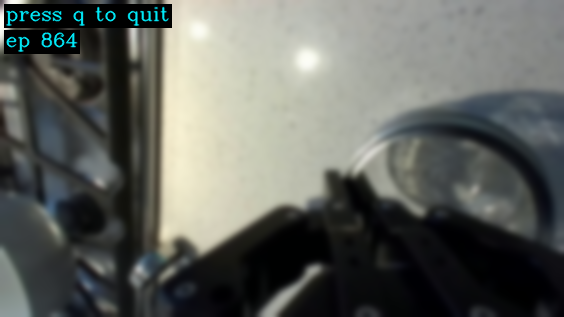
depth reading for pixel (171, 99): 298 millimeters.
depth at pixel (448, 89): 193 millimeters.
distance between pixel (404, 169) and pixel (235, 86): 144 millimeters.
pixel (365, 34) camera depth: 205 millimeters.
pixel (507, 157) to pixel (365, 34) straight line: 110 millimeters.
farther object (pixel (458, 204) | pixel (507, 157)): Pixel (458, 204).
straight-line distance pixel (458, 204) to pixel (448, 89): 74 millimeters.
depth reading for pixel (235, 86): 262 millimeters.
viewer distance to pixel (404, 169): 220 millimeters.
